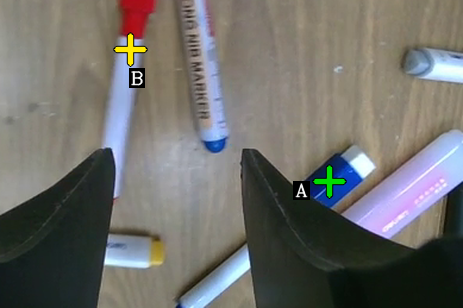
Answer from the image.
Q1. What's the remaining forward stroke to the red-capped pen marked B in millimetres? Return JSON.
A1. {"estimate_mm": 46}

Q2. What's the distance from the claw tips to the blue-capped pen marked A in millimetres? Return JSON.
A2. {"estimate_mm": 88}

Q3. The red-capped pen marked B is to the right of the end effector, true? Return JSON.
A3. {"estimate": false}

